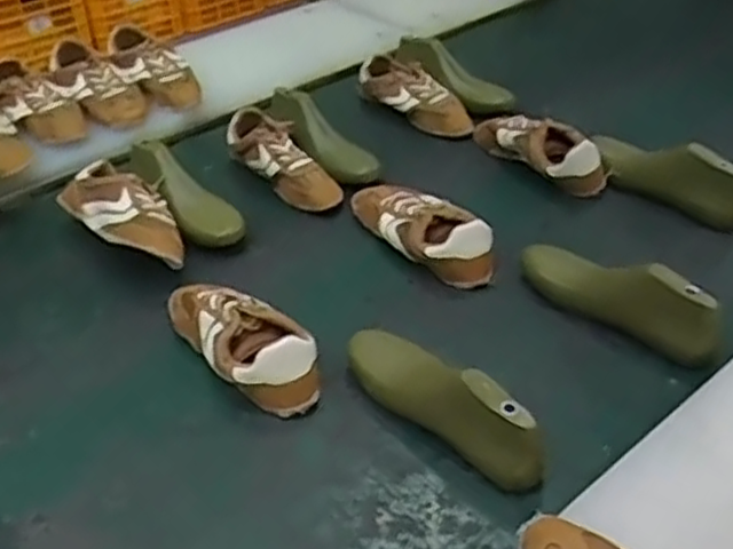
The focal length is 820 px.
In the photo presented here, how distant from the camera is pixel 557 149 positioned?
47.42 inches

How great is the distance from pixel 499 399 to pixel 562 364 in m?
0.25

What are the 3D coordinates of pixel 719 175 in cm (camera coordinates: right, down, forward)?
(48.0, -13.5, 111.8)

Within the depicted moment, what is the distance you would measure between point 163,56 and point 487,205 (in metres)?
0.58

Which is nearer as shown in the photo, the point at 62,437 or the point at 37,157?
the point at 62,437

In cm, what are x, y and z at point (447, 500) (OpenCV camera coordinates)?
(7.4, 20.8, 75.9)

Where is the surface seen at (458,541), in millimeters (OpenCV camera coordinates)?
(80, 232, 715)

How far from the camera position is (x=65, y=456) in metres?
0.80

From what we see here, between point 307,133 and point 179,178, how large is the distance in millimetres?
215

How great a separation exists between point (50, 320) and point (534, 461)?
22.67 inches

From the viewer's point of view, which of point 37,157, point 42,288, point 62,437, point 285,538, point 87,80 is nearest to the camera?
point 285,538

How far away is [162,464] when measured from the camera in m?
0.78

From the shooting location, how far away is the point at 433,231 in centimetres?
103.2

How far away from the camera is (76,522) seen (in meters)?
0.73

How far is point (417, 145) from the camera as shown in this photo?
4.544ft

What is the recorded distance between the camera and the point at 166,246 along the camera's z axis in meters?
0.99

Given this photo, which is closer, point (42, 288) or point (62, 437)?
point (62, 437)

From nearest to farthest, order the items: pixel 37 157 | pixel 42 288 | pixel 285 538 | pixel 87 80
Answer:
1. pixel 285 538
2. pixel 42 288
3. pixel 37 157
4. pixel 87 80

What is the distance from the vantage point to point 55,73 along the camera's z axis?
131.2 cm

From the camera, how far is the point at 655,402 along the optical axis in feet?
3.00

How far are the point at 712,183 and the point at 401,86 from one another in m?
0.51

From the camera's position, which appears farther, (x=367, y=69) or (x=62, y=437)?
(x=367, y=69)

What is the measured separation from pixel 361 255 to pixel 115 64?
0.56m
